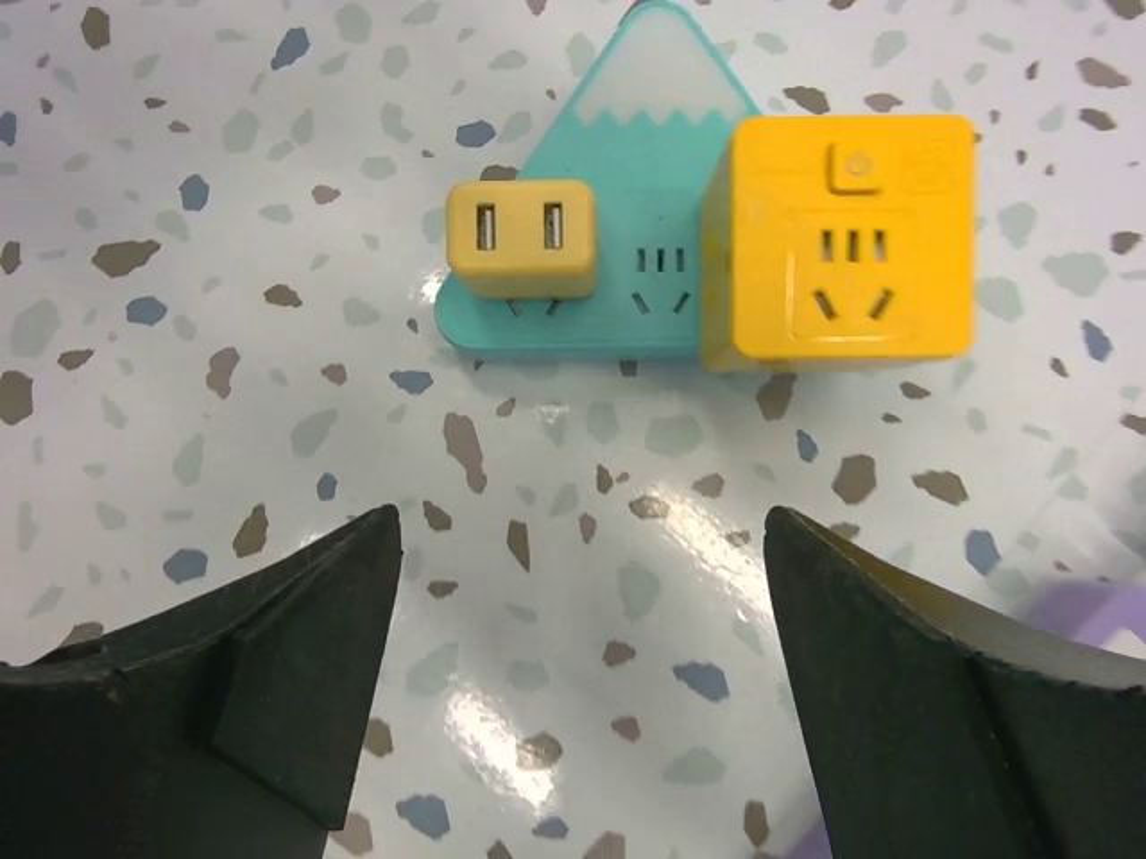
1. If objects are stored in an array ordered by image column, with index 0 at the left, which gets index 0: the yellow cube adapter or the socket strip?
the socket strip
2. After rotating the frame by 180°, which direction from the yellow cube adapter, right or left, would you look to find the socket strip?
right
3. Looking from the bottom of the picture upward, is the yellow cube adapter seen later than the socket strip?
no
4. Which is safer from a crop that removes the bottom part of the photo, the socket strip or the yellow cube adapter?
the socket strip
